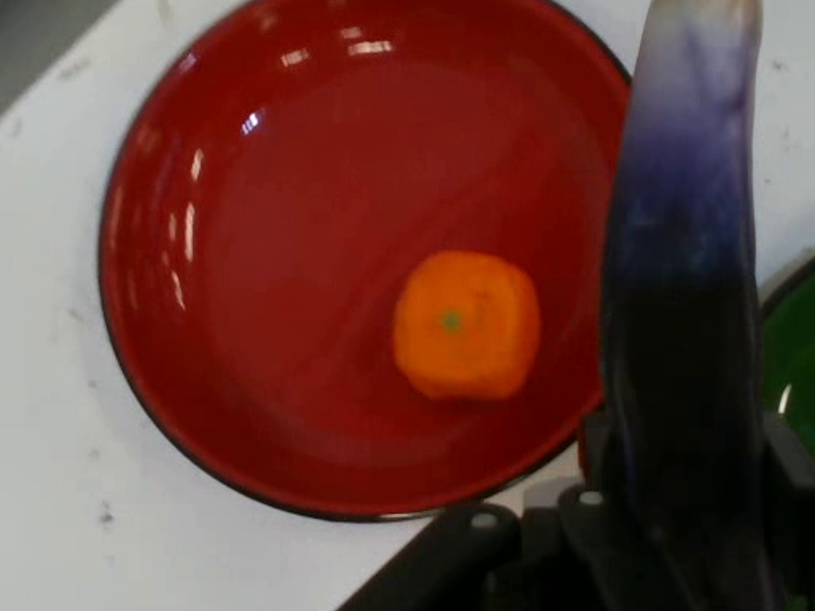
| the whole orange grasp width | 2.3 in. |
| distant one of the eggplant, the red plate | The red plate. |
